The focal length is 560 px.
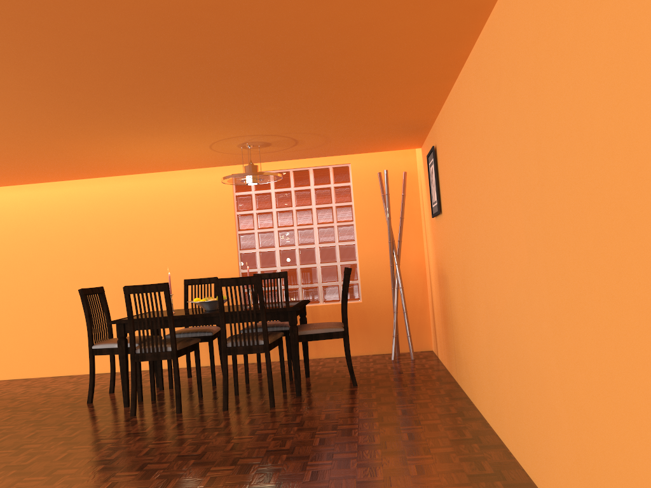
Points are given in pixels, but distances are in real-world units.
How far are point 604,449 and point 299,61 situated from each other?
184 cm

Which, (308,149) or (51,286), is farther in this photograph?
(51,286)

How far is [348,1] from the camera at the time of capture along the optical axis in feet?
6.23

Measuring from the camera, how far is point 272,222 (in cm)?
510

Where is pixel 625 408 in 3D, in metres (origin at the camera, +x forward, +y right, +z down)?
(1.23, 0.66, 0.36)

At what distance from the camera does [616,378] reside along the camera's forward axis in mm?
1265

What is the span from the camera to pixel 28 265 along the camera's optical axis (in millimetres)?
5228

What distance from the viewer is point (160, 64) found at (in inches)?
91.6

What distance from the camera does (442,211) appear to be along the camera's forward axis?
145 inches

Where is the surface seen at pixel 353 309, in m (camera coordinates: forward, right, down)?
(5.02, 0.25, 0.58)

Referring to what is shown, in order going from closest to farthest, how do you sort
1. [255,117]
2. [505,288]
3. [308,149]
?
1. [505,288]
2. [255,117]
3. [308,149]

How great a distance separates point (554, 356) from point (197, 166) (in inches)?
140

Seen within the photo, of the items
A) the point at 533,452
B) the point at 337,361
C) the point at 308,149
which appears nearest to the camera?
the point at 533,452

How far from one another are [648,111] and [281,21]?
4.42ft

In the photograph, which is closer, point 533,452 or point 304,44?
point 533,452

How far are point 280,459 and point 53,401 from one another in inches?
93.8

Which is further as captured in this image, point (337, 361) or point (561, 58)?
point (337, 361)

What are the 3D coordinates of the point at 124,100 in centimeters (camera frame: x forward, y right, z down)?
(275, -98, -70)

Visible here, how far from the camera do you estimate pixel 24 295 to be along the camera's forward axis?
5224mm

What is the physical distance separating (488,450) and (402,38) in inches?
68.5

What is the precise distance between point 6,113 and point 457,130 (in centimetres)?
228

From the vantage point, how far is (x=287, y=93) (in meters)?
2.86

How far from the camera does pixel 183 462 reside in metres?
2.53
